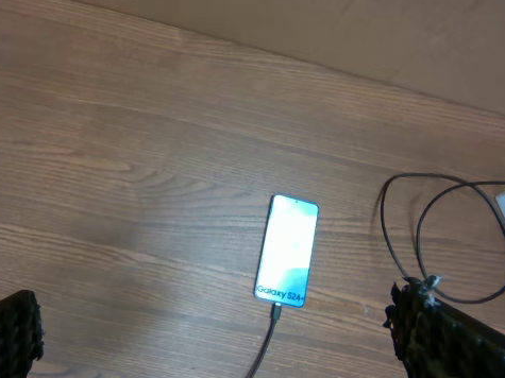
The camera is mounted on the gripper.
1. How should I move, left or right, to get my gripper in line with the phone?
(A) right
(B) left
(A)
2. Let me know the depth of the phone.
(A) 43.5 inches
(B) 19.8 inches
(B)
